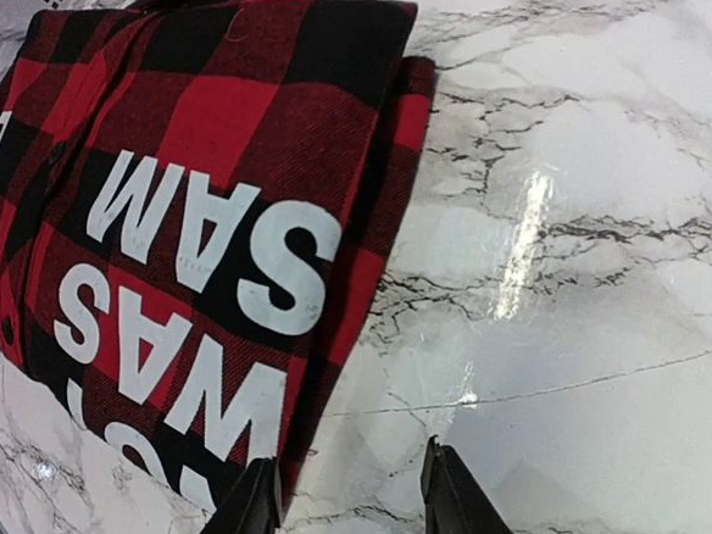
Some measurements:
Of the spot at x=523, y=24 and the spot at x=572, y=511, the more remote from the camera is the spot at x=523, y=24.
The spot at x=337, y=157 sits 11.8 cm from the camera.
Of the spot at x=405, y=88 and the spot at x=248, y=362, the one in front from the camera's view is the spot at x=248, y=362.
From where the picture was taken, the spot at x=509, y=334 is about 12.3 cm away.
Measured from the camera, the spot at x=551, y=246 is 12.3 cm away.
